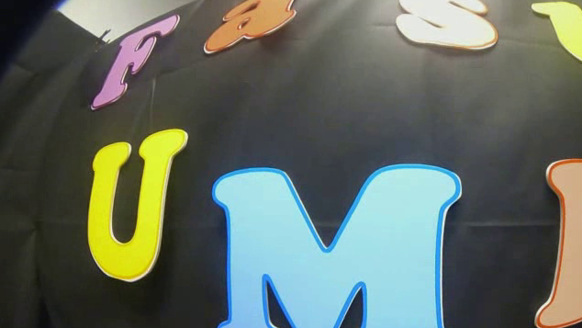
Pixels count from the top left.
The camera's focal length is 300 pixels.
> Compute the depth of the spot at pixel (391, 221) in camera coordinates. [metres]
0.323
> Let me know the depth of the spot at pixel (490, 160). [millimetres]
316
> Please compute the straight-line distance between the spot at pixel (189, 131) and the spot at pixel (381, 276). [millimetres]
406
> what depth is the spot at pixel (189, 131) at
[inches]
19.5
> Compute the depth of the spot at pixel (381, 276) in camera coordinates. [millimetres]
305
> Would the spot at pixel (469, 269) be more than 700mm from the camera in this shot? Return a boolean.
false
